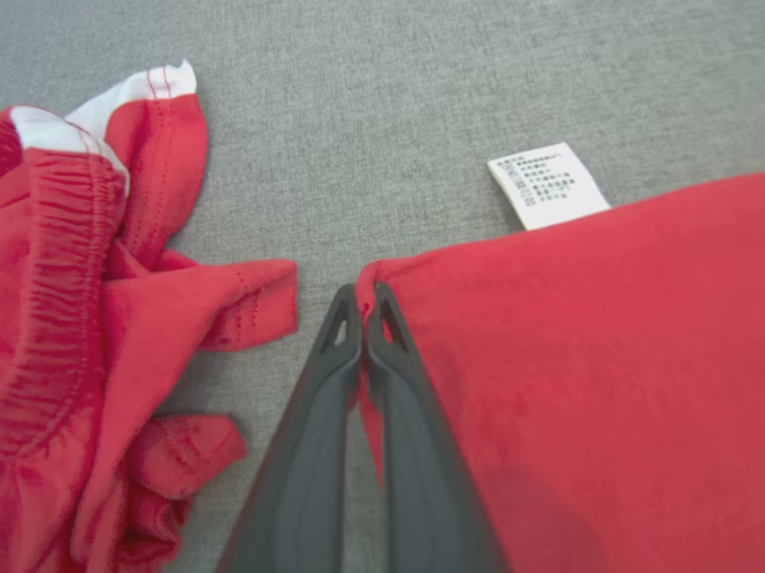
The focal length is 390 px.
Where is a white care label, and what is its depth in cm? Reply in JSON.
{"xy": [545, 184], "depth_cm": 11.8}
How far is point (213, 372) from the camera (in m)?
0.13
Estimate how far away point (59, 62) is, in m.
0.18
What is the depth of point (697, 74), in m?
0.12
